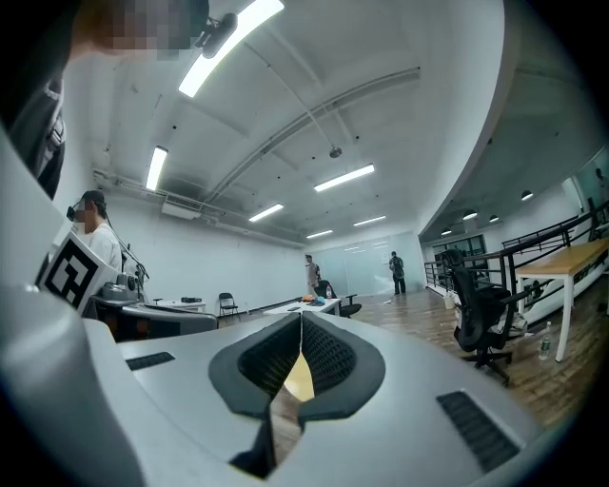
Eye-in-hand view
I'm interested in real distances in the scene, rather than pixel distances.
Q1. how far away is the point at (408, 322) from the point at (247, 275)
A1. 4.81 m

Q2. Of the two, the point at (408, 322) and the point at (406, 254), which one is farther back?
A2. The point at (406, 254)

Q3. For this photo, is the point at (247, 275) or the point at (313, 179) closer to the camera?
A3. The point at (313, 179)

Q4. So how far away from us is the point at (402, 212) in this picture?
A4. 5.38 m

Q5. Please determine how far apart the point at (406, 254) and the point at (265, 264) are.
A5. 5.67 m

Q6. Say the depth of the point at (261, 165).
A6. 3.09 m

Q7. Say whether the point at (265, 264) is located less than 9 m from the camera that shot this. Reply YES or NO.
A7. YES

